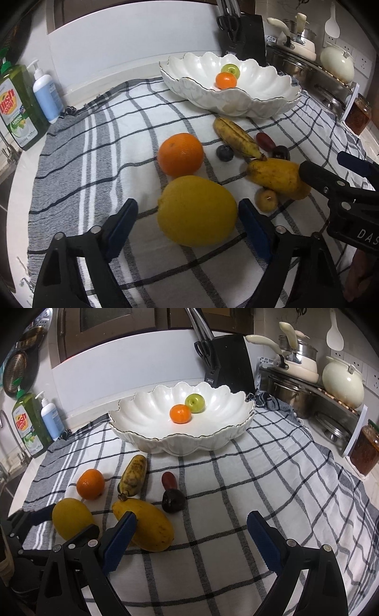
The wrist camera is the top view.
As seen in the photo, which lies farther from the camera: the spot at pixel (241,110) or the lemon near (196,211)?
The spot at pixel (241,110).
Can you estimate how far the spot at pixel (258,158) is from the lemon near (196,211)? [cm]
About 8 cm.
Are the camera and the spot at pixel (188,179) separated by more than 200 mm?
Nope.
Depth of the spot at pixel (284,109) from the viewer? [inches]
Close to 7 in.
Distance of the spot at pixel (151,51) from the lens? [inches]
Depth: 13 in.
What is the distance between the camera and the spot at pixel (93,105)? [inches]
The depth is 10 in.
